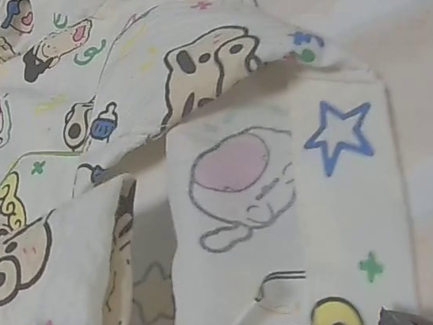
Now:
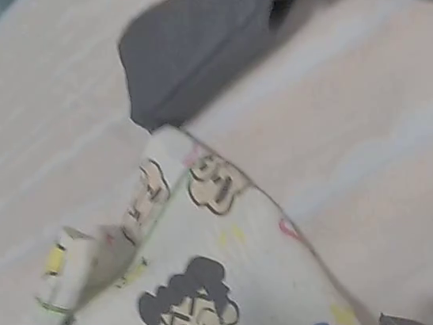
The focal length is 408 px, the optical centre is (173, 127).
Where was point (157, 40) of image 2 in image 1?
out of view
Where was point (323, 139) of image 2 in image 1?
out of view
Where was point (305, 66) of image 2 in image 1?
out of view
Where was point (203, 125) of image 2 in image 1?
out of view
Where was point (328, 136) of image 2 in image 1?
out of view
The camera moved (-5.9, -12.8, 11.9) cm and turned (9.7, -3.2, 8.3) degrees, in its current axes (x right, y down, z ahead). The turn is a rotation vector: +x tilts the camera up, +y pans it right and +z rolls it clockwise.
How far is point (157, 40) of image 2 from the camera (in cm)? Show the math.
In image 1: out of view, so can't triangulate
Depth ≈ 25.8 cm
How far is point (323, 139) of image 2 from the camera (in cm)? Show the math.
In image 1: out of view, so can't triangulate
Depth ≈ 18.0 cm
